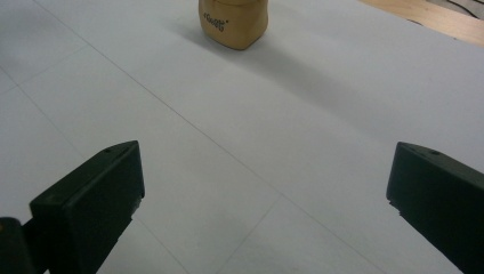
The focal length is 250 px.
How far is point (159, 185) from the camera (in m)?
0.22
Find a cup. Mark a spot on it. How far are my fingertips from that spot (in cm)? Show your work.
Where the fingertips would meet: at (261, 151), depth ≈ 11.2 cm
Cup: at (233, 21), depth ≈ 26.6 cm
Forward = object depth - fingertip depth = 26.6 - 11.2 = 15.4 cm
Right of the fingertips ≈ -1.8 cm
Down from the fingertips ≈ -13.1 cm
Total distance = √(forward² + right² + down²) = √(15.4² + (-1.8)² + (-13.1)²) = 20.3 cm
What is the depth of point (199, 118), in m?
0.25
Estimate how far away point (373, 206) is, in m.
0.20
